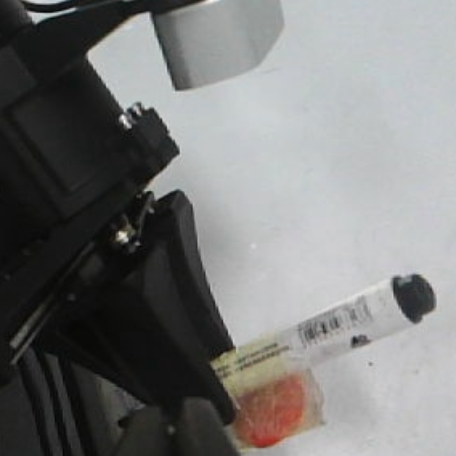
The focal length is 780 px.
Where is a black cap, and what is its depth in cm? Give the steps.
Location: (416, 299)
Edges: (405, 277), (424, 314)
Span in pixels = √((424 − 405)² + (314 − 277)²) = 42 px
Real span ≈ 1.2 cm
Depth = focal length × real span / span in pixels = 780 × 1.2 / 42 = 22.3 cm
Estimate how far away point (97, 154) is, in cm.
23.1
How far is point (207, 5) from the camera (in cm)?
19.8
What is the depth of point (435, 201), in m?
0.334
